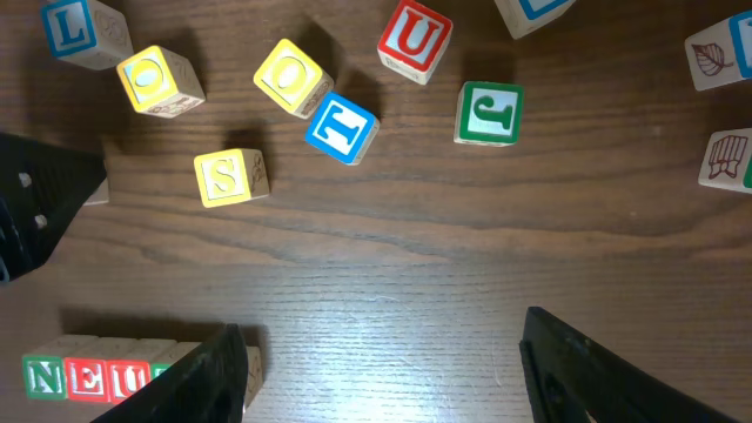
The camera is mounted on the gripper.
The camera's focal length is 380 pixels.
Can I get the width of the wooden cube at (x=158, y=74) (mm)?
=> 41 mm
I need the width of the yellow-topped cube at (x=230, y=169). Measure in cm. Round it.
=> 4 cm
